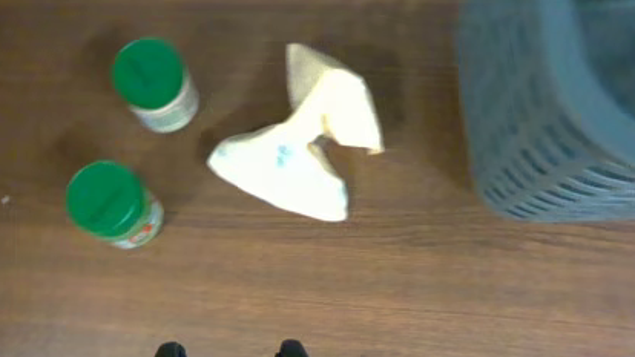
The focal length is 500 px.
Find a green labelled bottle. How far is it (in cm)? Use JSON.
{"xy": [114, 207], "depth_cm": 43.5}
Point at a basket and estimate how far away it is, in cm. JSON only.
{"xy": [605, 37], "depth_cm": 49.4}
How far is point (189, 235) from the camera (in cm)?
50.7
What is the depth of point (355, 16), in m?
0.557
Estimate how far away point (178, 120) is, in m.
0.521
